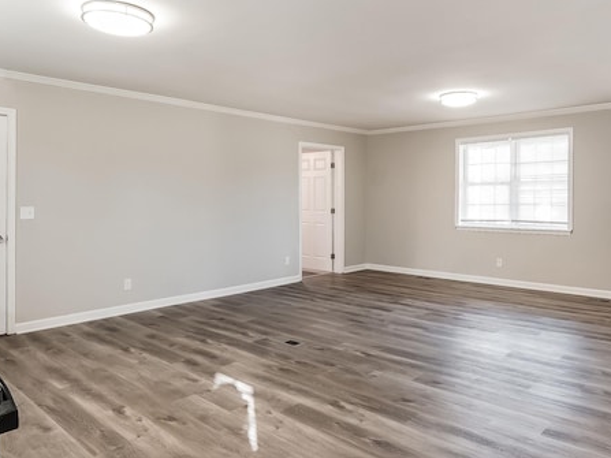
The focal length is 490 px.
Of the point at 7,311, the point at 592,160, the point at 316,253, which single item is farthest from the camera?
the point at 316,253

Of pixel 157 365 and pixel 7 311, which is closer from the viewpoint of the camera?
pixel 157 365

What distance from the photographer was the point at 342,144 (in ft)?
26.1

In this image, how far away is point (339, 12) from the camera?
305 cm

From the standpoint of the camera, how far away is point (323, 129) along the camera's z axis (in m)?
7.63

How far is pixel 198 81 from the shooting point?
4.93 m

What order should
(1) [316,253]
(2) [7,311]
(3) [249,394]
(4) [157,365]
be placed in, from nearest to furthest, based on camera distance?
1. (3) [249,394]
2. (4) [157,365]
3. (2) [7,311]
4. (1) [316,253]

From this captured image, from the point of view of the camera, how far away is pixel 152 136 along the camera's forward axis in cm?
565

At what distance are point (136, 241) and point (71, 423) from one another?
2894 mm

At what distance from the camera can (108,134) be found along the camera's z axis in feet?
17.4

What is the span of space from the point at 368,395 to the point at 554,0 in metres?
2.72

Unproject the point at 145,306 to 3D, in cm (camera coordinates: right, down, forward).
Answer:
(-181, 88, 572)

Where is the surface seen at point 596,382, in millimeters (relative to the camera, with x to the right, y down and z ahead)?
(2024, 1063, 3321)

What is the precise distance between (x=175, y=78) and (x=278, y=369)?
117 inches

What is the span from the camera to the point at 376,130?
26.8 ft

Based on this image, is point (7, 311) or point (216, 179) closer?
point (7, 311)

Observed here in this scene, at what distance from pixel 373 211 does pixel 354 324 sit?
3.70m

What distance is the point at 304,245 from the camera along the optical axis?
8754mm

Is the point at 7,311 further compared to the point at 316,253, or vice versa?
the point at 316,253

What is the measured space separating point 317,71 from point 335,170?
3689mm

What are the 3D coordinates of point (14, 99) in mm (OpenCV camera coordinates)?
(-2740, -1232, 4718)

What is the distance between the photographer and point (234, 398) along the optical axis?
3226 mm

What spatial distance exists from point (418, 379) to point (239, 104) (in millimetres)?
4071
